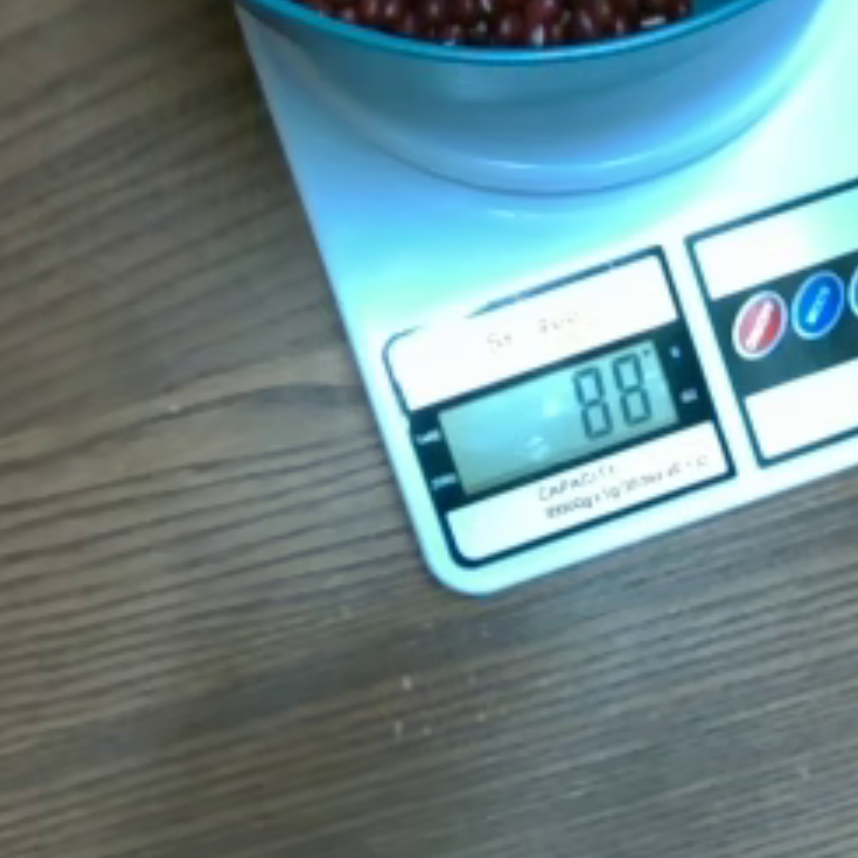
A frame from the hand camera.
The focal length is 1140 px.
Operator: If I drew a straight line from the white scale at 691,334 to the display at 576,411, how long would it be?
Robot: 3.2 cm
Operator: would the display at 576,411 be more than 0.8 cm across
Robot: yes
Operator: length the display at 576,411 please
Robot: 5.0 cm
